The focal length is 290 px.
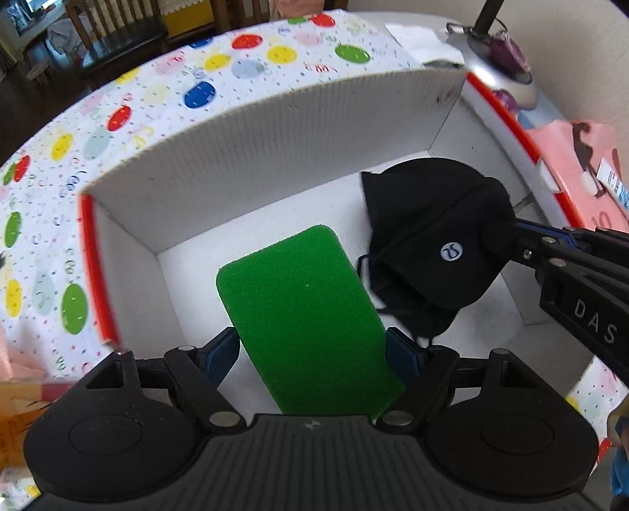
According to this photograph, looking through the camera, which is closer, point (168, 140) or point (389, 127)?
point (168, 140)

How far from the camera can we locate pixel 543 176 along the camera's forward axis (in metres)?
0.15

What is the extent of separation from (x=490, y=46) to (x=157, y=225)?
480 mm

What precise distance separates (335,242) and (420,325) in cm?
10.2

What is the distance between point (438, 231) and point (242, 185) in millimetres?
131

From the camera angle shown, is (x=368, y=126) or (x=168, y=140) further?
(x=368, y=126)

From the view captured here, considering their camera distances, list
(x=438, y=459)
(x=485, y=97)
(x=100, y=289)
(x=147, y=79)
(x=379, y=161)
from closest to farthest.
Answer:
(x=438, y=459) → (x=100, y=289) → (x=485, y=97) → (x=379, y=161) → (x=147, y=79)

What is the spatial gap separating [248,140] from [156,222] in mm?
86

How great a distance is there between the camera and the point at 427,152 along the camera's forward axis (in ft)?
0.85

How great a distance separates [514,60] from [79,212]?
493 millimetres

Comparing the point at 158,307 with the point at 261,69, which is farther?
the point at 261,69

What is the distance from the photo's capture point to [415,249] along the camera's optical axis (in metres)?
0.17

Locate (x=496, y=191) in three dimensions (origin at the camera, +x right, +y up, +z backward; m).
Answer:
(0.107, 0.040, -0.142)

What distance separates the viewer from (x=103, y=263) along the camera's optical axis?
0.12 metres

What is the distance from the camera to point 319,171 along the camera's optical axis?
225 mm

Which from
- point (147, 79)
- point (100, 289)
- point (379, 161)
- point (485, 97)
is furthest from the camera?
point (147, 79)

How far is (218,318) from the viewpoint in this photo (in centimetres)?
20.8

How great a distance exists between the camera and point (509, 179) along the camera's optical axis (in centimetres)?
17.8

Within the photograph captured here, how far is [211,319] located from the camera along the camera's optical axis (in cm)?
20.7

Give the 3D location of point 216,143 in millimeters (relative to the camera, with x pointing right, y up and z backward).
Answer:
(-53, 66, -149)

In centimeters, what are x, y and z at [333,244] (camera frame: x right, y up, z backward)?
(1.1, 0.8, -14.2)

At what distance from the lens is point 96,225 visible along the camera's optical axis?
12.5cm

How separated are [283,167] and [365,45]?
0.28m
